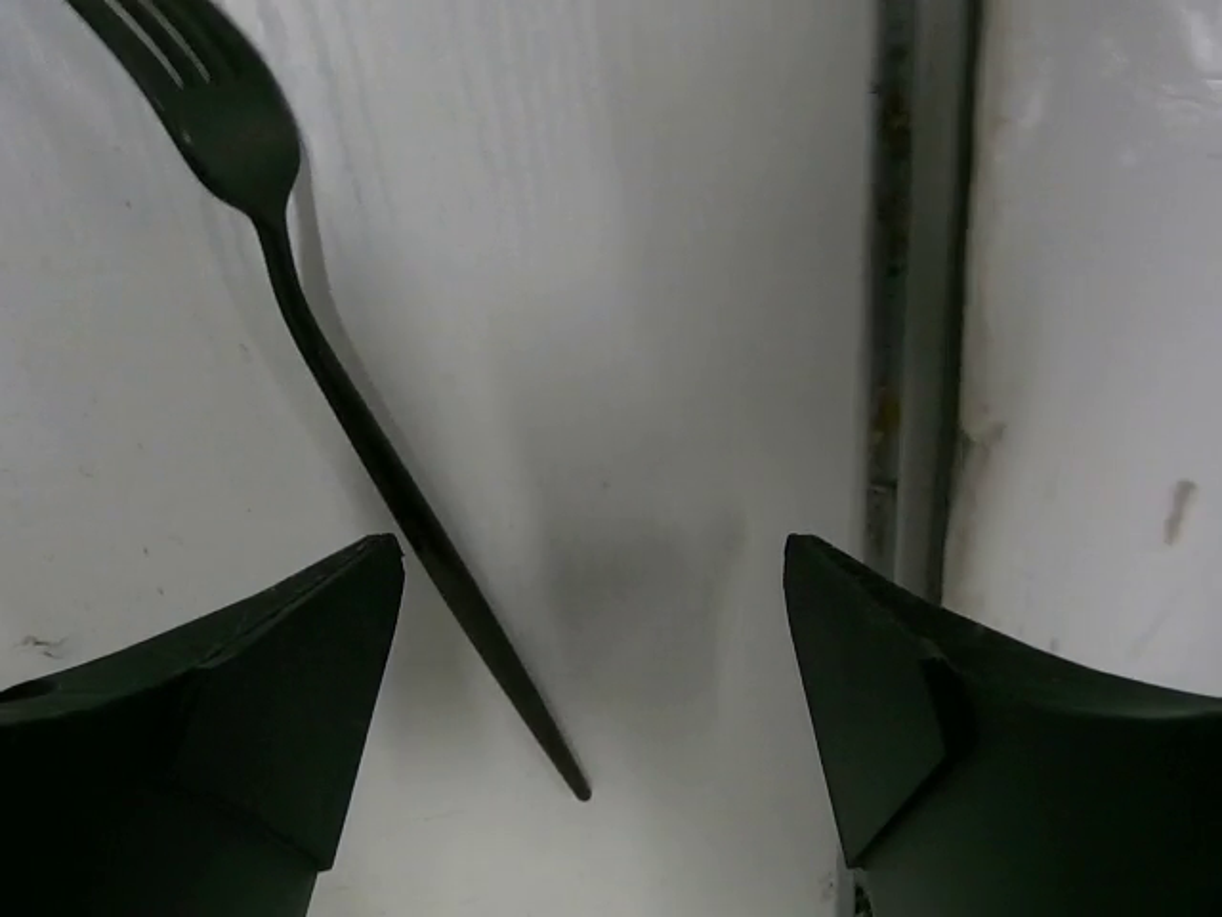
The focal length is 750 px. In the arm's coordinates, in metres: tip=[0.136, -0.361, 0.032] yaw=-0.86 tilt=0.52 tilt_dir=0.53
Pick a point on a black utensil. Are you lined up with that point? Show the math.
Black utensil: at (214, 94)
Spot straight below the gripper: (582, 516)
Offset right in the picture: about -0.057 m
Offset up in the picture: about 0.083 m
Picture right, in the arm's axes = (cos(yaw), sin(yaw)) = (cos(-0.86), sin(-0.86)) = (0.652, -0.758)
Picture up, in the arm's axes = (-sin(yaw), cos(yaw)) = (0.758, 0.652)
Move = offset right * picture right + offset up * picture up = -0.057 * (0.652, -0.758) + 0.083 * (0.758, 0.652) = (0.026, 0.097) m
Goal = tip + move = (0.136, -0.361) + (0.026, 0.097) = (0.162, -0.264) m
Distance to move = sqrt(0.026^2 + 0.097^2) = 0.100 m
Lined up (within 0.02 m)? 0.100 >= 0.02, so no
